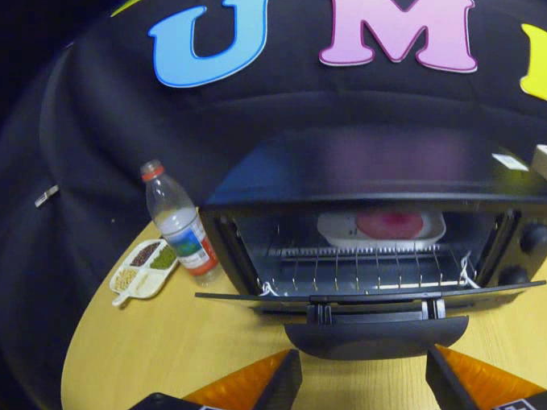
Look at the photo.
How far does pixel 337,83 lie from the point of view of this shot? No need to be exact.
About 20 inches.
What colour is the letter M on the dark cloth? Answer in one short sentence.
The letter M is pink.
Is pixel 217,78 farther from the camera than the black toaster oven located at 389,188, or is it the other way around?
Pixel 217,78.
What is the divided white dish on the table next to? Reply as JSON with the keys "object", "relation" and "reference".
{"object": "divided white dish", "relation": "next to", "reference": "bottle"}
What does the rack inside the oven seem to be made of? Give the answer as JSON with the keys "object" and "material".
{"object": "oven rack", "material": "metal"}
